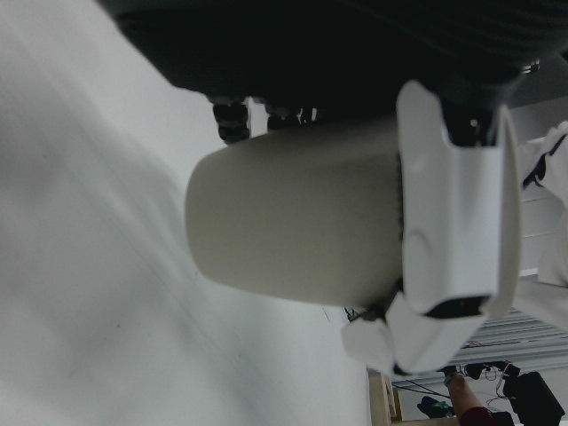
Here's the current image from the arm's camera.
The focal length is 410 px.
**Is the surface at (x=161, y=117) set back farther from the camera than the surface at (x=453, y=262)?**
Yes

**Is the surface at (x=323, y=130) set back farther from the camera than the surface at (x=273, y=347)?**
No

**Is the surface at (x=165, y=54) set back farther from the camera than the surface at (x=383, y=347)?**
No

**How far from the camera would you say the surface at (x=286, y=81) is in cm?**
9.0

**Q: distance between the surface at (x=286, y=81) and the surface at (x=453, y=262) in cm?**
5.1

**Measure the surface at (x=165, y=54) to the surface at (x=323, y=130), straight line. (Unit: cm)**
5.1

